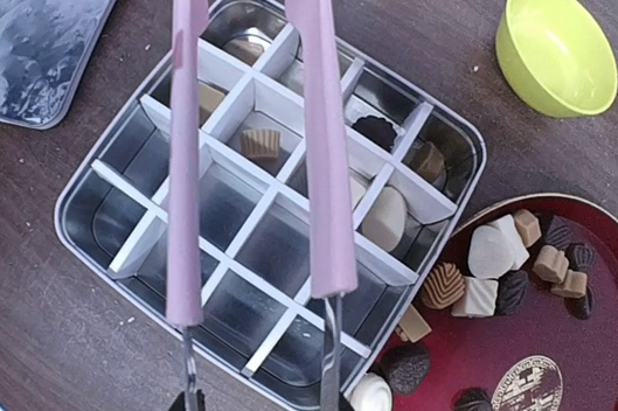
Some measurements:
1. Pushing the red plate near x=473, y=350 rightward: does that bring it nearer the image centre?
no
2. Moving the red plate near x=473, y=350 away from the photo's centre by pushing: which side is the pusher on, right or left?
left
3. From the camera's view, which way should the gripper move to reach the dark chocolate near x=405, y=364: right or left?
right
